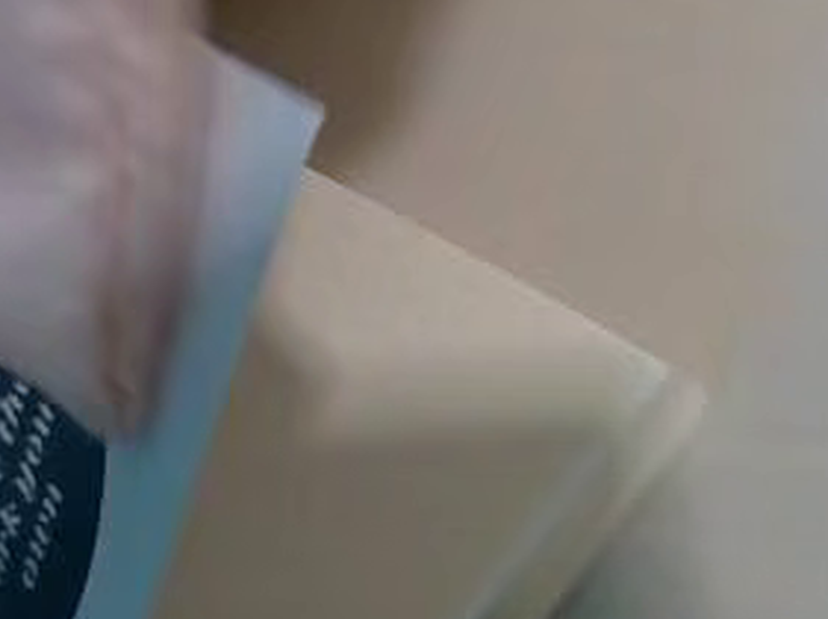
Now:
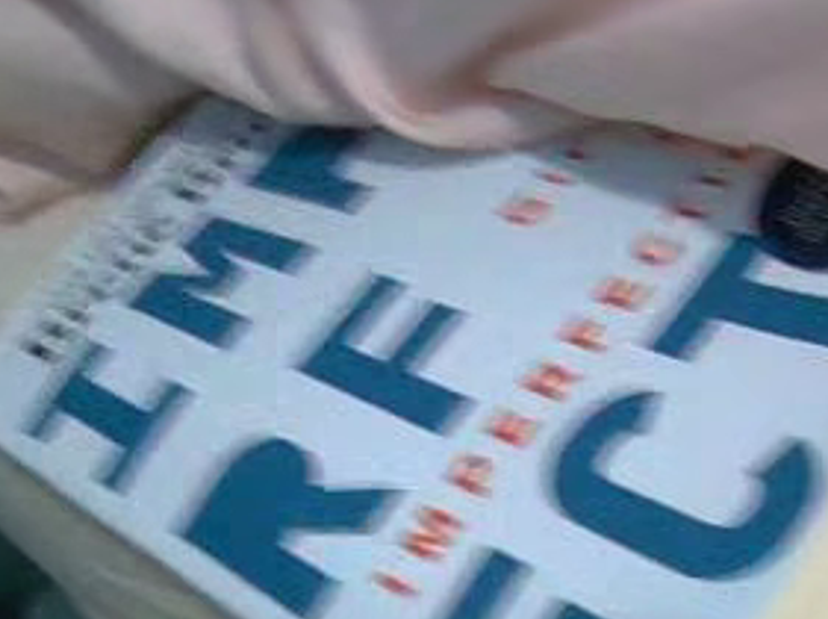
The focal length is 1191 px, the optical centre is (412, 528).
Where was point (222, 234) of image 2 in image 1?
out of view
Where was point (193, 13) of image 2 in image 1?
out of view
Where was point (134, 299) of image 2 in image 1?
out of view
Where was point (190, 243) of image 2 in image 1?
out of view
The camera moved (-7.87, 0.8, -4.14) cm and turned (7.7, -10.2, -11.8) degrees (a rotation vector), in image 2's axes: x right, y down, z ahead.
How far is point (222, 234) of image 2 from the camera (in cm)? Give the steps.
Match in image 1: out of view, so can't triangulate
Depth: about 25.8 cm
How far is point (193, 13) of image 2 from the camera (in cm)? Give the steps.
Match in image 1: out of view, so can't triangulate
Depth: about 24.3 cm
